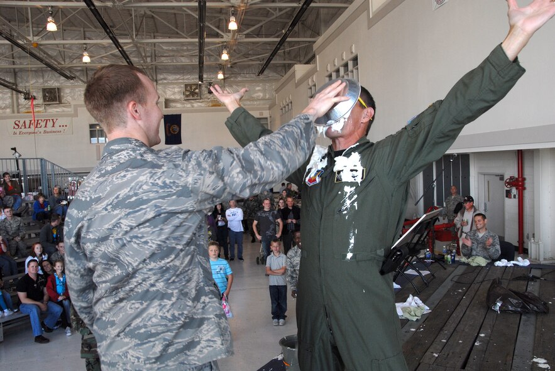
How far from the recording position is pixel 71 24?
993 inches

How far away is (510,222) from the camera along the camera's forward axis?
9914 mm

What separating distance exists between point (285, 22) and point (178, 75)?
804 centimetres

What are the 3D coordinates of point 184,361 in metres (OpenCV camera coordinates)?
(-0.31, 0.59, 1.45)

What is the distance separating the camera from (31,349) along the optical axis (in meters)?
6.36

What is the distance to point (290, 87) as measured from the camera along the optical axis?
22312 mm

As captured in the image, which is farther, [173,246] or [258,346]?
[258,346]

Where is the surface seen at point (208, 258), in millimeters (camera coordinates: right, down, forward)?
(-266, 281, 1664)

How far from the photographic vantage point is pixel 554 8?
1.50 metres

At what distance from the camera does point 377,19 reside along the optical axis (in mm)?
11352

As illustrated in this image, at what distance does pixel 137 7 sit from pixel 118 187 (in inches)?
628

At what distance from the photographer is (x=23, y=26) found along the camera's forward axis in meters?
24.3

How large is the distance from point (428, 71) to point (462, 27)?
1308mm

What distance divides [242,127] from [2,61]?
29.4 metres

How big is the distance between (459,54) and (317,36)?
50.4 ft

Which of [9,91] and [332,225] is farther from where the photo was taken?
[9,91]

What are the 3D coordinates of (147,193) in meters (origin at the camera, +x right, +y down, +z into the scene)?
(-0.41, 0.02, 1.37)

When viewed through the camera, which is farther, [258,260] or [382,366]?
[258,260]

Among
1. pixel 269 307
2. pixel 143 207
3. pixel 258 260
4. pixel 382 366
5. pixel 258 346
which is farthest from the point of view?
pixel 258 260

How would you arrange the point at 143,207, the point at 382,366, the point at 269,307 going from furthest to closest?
1. the point at 269,307
2. the point at 382,366
3. the point at 143,207

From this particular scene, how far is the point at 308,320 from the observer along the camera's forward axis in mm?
2057

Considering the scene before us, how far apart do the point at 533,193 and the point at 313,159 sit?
848cm

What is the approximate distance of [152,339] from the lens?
142 cm
